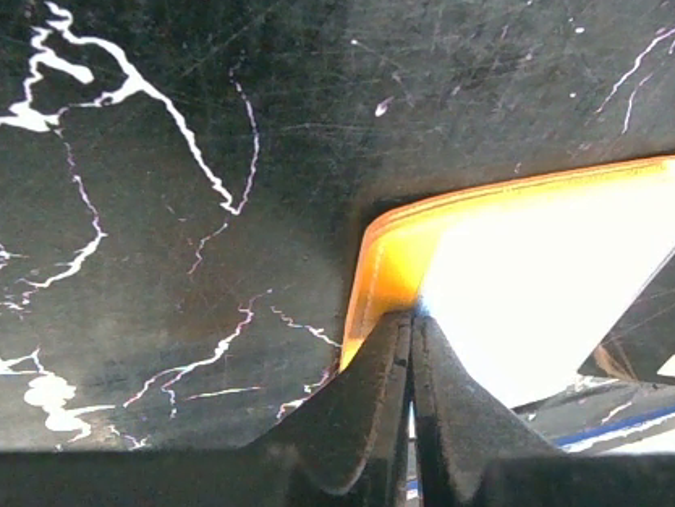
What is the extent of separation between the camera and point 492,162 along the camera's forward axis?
0.362 feet

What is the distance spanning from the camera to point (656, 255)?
0.474ft

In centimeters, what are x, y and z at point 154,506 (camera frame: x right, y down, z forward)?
(-0.8, 1.1, 3.3)

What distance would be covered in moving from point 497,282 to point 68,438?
9.9 cm

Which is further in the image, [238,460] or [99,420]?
[99,420]

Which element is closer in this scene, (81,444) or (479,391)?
(479,391)

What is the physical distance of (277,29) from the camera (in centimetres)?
7.7

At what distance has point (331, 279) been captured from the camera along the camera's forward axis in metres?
0.130

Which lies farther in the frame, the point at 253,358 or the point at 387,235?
the point at 253,358

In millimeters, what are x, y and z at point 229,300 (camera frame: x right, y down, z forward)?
(-19, 8, 127)

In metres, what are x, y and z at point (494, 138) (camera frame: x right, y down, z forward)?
(0.024, -0.018, 0.105)

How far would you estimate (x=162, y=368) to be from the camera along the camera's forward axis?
5.62 inches

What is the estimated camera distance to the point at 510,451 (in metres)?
0.076

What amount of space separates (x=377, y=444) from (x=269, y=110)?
0.042 m

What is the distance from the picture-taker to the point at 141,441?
0.175 meters

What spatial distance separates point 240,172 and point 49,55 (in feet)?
0.097

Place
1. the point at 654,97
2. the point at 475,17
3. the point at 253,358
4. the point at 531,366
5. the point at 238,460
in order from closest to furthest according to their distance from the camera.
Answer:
the point at 238,460
the point at 475,17
the point at 654,97
the point at 253,358
the point at 531,366

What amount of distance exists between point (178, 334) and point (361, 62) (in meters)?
0.069

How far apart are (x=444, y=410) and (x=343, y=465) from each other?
2.2 cm

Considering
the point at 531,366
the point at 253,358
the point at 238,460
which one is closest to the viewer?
the point at 238,460

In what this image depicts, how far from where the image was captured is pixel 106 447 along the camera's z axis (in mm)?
171

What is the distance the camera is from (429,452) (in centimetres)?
7.9

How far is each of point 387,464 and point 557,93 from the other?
0.058 meters
